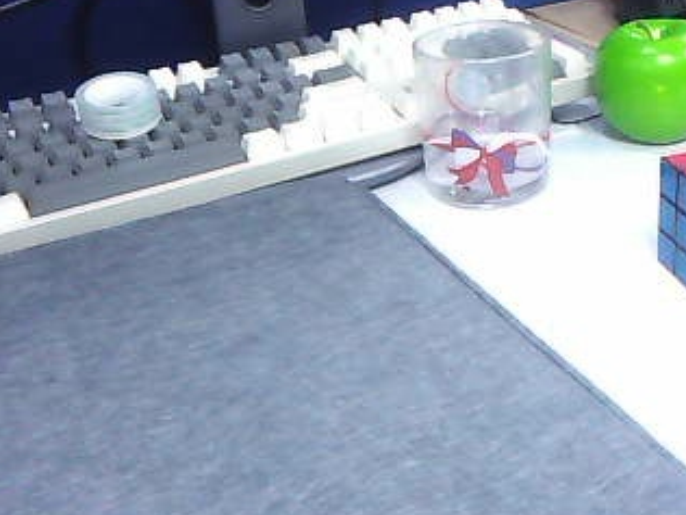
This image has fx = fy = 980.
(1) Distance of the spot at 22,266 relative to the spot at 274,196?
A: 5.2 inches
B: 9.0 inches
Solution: A
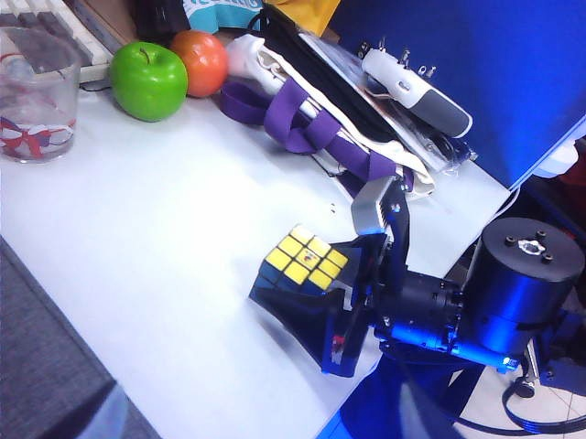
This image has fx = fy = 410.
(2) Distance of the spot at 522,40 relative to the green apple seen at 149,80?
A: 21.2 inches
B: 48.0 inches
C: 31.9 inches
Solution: A
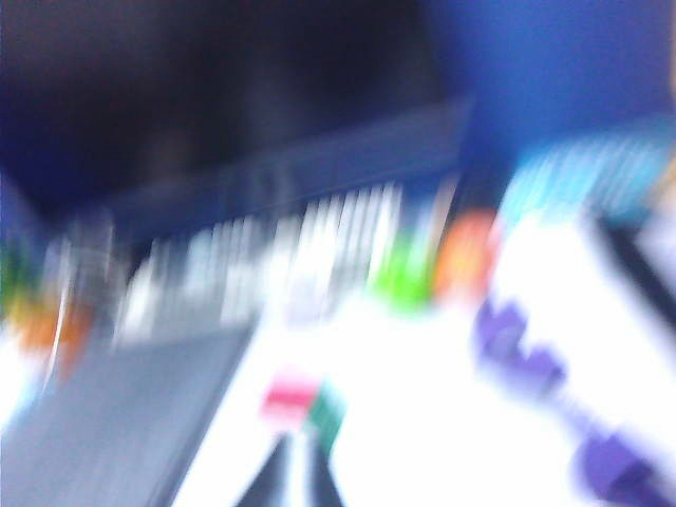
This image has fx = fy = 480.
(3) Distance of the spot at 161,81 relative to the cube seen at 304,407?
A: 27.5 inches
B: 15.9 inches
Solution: B
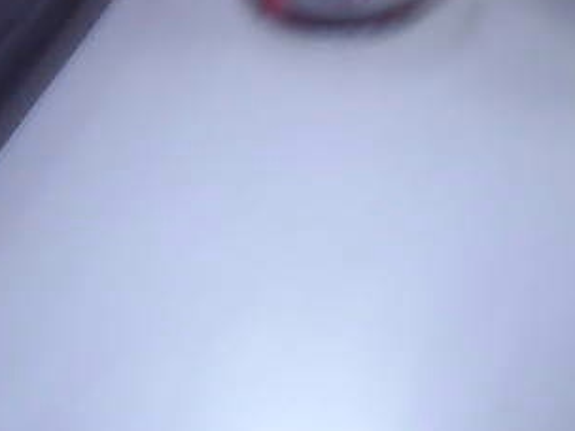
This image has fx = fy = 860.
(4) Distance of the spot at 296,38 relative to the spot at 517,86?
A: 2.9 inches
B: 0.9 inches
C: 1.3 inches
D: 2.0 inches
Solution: A
